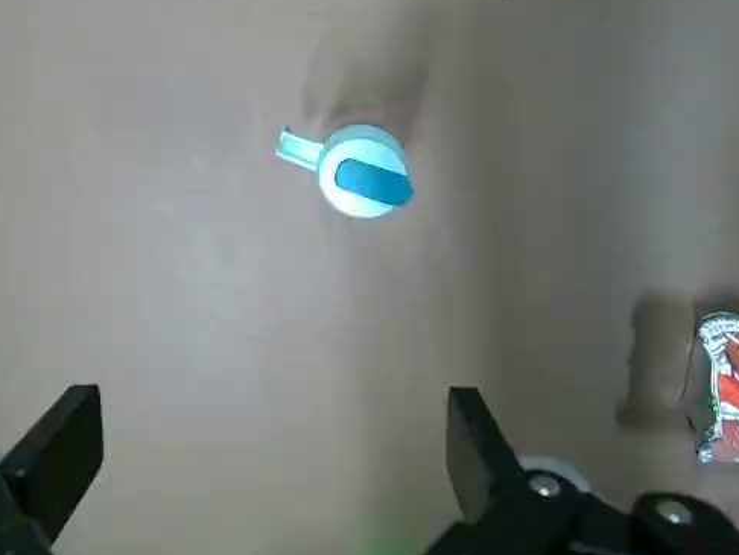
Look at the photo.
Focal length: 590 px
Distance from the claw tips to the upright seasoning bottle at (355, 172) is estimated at 10 inches.
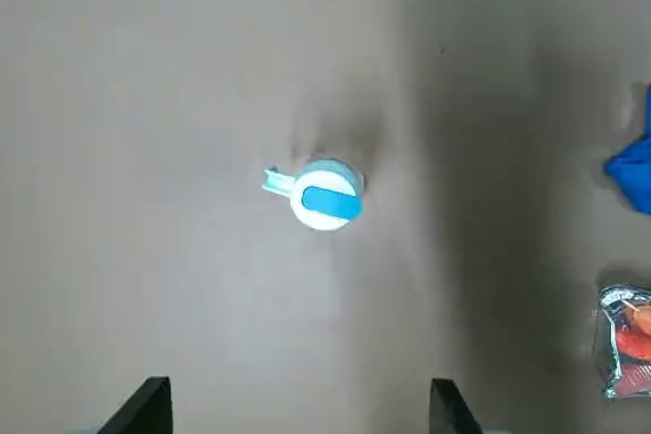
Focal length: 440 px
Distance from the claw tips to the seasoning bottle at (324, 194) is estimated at 10 inches.
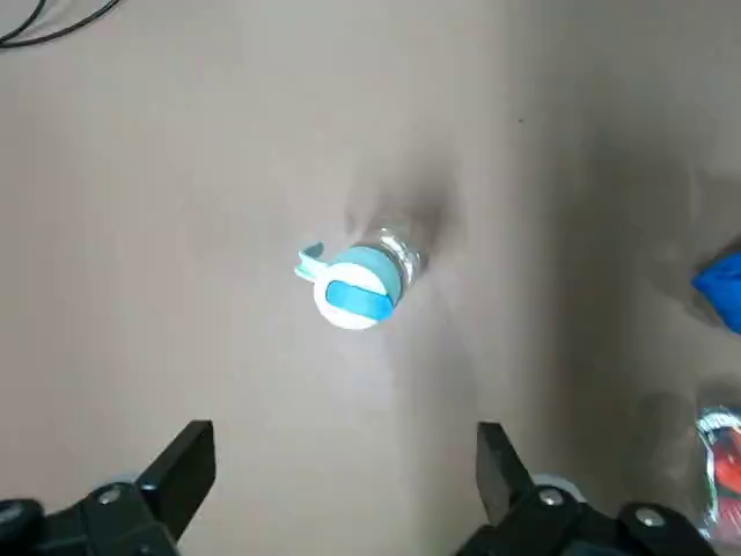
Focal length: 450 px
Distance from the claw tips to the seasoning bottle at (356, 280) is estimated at 8 inches.
